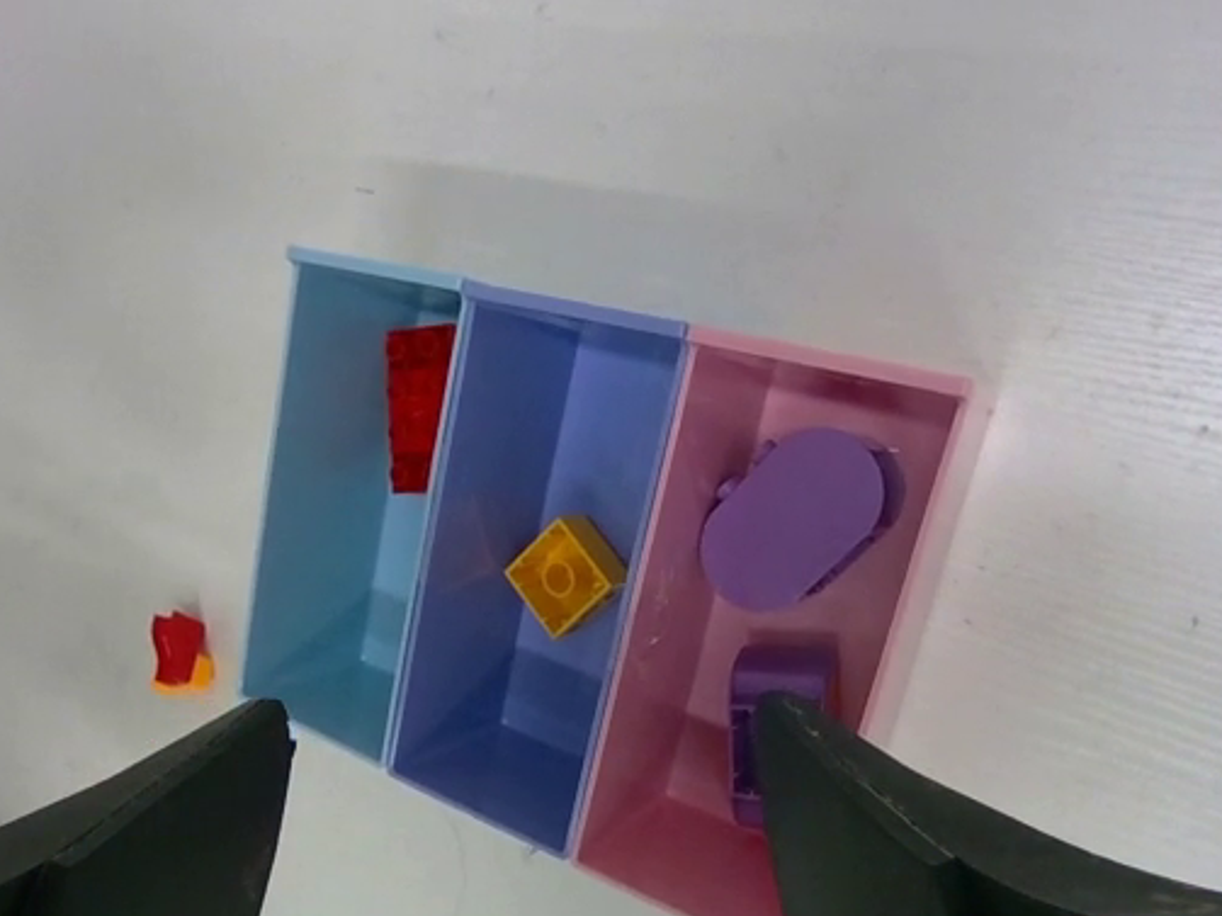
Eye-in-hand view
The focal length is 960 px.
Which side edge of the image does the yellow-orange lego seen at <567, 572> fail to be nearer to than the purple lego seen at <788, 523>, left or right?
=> Right
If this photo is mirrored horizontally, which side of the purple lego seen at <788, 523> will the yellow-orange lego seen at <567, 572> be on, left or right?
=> Right
